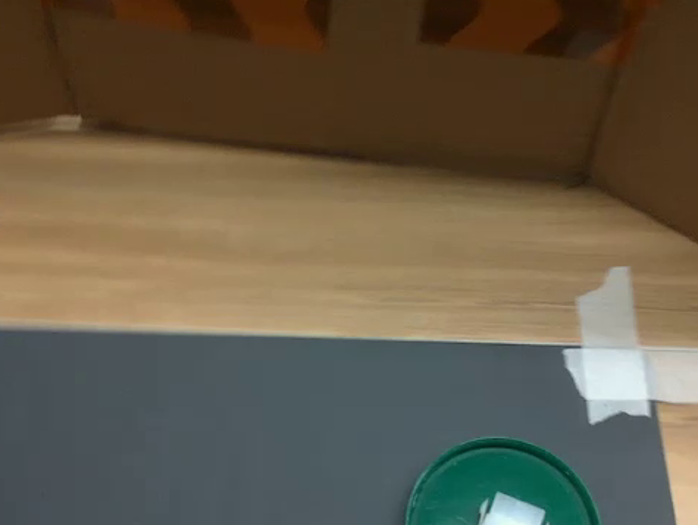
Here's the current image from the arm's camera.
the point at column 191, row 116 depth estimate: 0.55 m
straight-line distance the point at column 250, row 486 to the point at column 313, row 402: 0.05 m
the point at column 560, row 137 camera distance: 0.51 m
